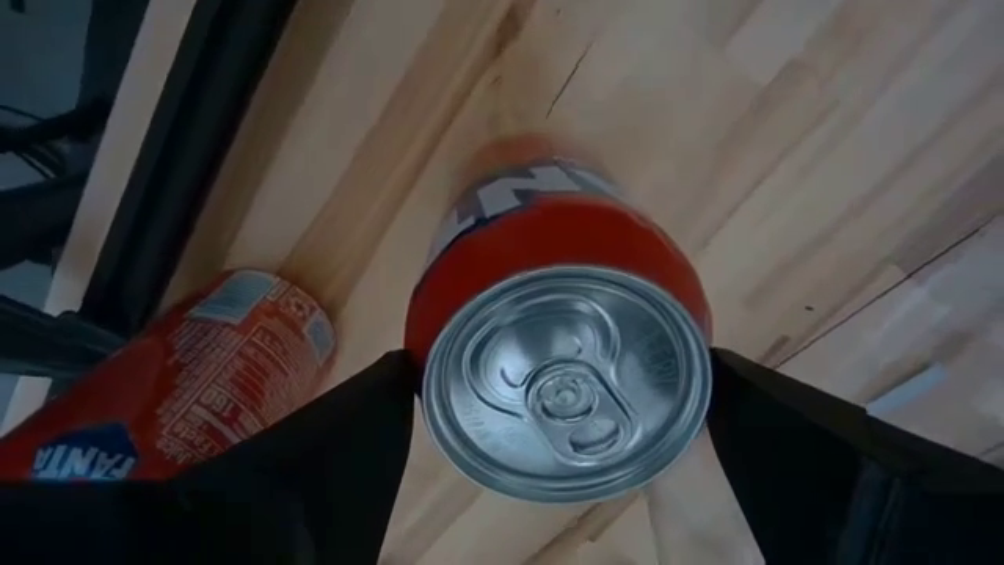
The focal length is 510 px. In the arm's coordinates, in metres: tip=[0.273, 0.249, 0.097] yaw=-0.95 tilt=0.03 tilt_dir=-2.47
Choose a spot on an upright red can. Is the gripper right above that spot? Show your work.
Upright red can: pixel (562, 369)
Going straight down, the gripper lands at: (553, 376)
Error right in the picture ~ 0.001 m
Error up in the picture ~ 0.008 m
Picture right, in the arm's axes = (cos(yaw), sin(yaw)) = (cos(-0.95), sin(-0.95)) = (0.582, -0.813)
Picture up, in the arm's axes = (-sin(yaw), cos(yaw)) = (0.813, 0.582)
Move = error right * picture right + error up * picture up = 0.001 * (0.582, -0.813) + 0.008 * (0.813, 0.582) = (0.007, 0.004) m
Target = tip + move = (0.273, 0.249) + (0.007, 0.004) = (0.280, 0.253) m
Distance to move = sqrt(0.007**2 + 0.004**2) = 0.008 m
Lined up (within 0.02 m)? 0.008 < 0.02, so yes
